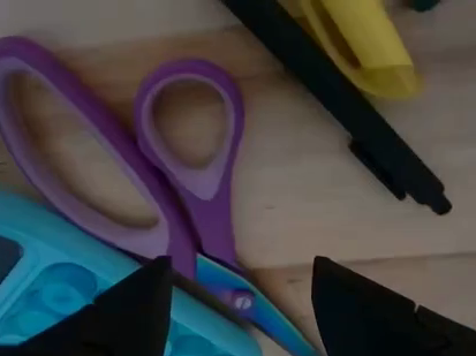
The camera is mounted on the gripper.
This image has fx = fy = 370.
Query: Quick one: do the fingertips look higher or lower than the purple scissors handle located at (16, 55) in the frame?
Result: lower
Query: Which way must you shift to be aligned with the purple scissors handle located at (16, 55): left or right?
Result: left
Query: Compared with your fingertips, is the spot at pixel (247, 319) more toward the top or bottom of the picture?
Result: bottom
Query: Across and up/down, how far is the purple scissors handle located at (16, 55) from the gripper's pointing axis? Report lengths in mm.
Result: left: 68 / up: 61
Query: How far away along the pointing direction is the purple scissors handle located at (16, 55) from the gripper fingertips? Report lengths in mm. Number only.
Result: 21
